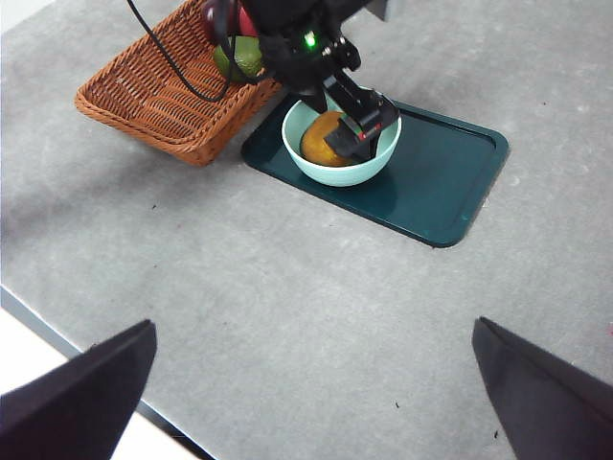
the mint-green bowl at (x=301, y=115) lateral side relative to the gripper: Left.
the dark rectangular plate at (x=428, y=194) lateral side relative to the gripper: Right.
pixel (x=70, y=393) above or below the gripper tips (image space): Below.
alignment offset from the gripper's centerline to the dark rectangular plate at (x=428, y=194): Right: 11.7 centimeters and down: 5.5 centimeters.
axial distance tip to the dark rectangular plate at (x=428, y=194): 32.1 centimeters.
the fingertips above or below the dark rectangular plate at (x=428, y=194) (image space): Below.
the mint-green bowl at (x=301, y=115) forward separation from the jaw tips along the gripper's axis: 36.5 centimeters.
